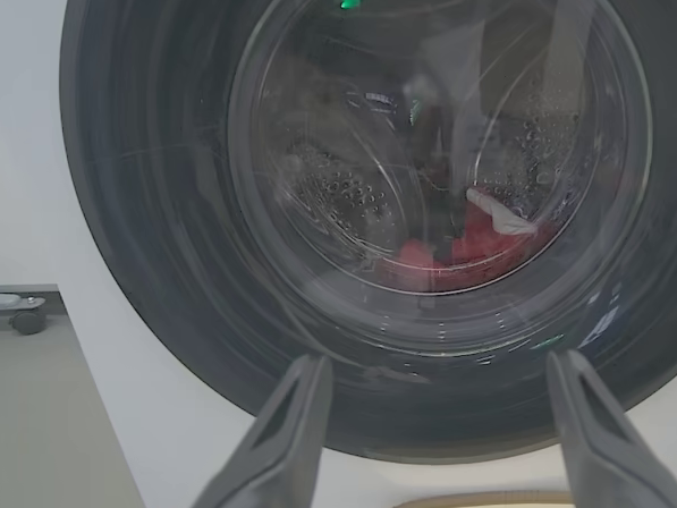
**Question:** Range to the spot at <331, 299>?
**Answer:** 44.2 cm

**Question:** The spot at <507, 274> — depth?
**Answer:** 42.8 cm

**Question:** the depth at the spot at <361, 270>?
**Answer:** 44.3 cm

